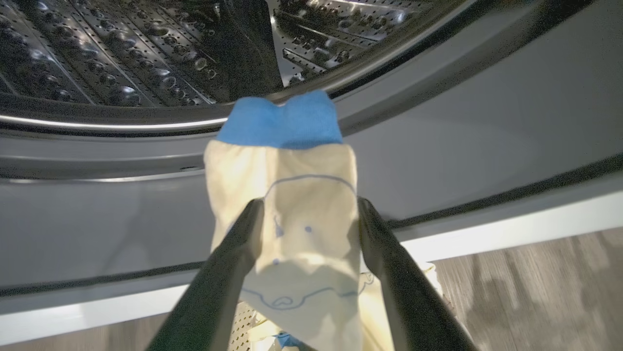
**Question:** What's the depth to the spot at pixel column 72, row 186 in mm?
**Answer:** About 111 mm.

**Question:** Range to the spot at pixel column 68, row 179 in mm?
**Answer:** About 112 mm.

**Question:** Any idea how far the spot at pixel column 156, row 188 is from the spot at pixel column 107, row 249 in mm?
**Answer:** About 37 mm.

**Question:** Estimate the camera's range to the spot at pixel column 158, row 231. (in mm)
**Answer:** About 124 mm.

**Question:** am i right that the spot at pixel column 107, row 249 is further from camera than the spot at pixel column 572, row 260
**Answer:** No.

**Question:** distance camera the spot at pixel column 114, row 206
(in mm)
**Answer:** About 116 mm.

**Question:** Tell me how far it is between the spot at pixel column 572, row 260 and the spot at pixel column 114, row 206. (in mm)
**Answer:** About 687 mm.

